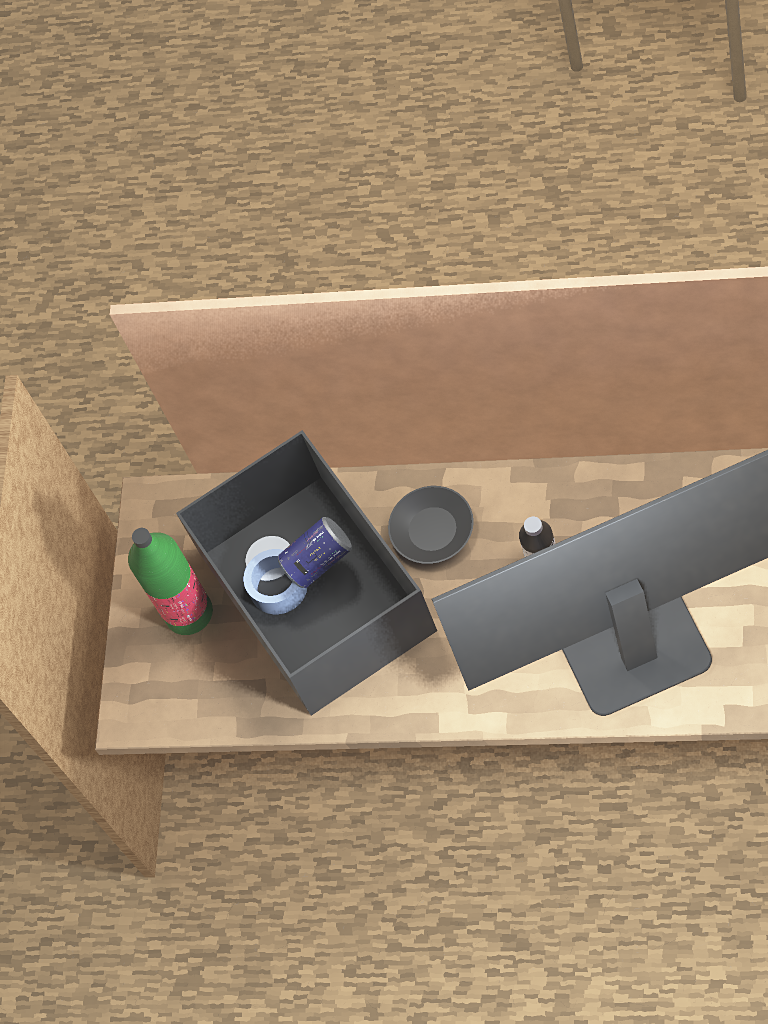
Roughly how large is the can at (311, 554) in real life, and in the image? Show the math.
Actual span: about 12.0 cm
Edge pixels: (287, 575), (341, 530)
Span in pixels = sqrt((341 - 287)^2 + (575 - 530)^2) = 70 px
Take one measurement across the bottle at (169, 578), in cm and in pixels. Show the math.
Actual span: about 8.4 cm
Edge pixels: (147, 593), (189, 566)
Span in pixels = sqrt((189 - 147)^2 + (593 - 566)^2) = 50 px
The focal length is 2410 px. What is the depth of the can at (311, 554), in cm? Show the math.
Depth = focal length * actual span / span in pixels = 2410 * 12.0 / 70 = 413.1 cm
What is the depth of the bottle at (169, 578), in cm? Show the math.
Depth = focal length * actual span / span in pixels = 2410 * 8.4 / 50 = 404.9 cm
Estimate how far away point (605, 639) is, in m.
4.055
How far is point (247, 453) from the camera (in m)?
4.847
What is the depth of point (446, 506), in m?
4.224
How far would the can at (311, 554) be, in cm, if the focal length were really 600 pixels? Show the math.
Depth = focal length * actual span / span in pixels = 600 * 12.0 / 70 = 102.9 cm
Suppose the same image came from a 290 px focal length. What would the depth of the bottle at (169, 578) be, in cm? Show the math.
Depth = focal length * actual span / span in pixels = 290 * 8.4 / 50 = 48.7 cm
